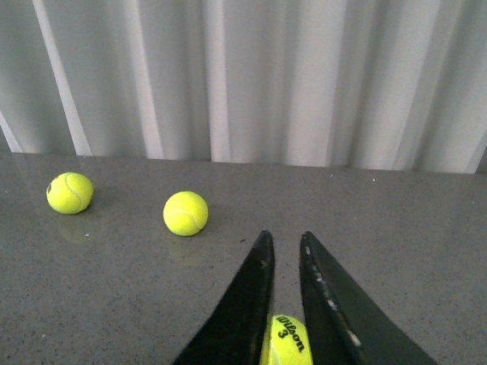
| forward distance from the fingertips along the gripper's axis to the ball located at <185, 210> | 0.325 metres |
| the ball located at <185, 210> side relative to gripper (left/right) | left |
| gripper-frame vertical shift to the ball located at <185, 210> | 0.242 metres down |
